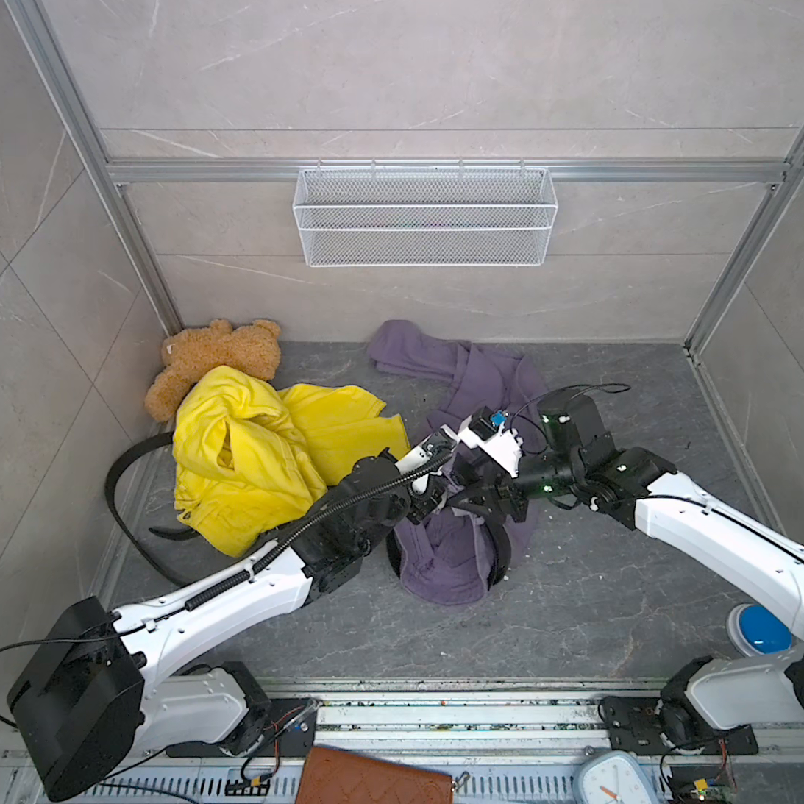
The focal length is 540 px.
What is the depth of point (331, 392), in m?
1.122
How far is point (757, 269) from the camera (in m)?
1.072
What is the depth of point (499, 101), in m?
0.858
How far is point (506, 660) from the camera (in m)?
0.810
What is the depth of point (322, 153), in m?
0.920
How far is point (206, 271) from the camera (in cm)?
111.0
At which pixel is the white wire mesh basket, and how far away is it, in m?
(356, 228), 0.951 m
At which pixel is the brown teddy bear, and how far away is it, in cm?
(256, 349), 108.8 cm
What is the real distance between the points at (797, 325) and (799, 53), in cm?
43.5
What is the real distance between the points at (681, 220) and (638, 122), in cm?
23.7
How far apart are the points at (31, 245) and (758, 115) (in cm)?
114.8
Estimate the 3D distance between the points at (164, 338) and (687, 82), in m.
1.110
